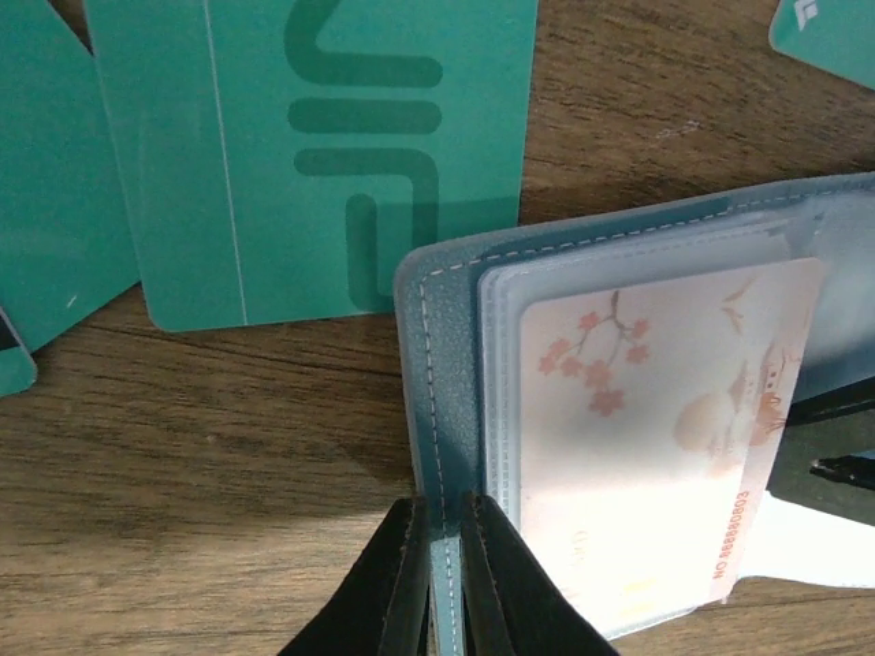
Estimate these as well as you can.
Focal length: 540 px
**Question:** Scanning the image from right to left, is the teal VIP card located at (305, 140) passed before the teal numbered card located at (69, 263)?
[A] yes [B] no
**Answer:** A

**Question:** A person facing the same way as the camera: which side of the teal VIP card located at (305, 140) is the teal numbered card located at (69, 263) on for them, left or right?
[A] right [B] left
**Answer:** B

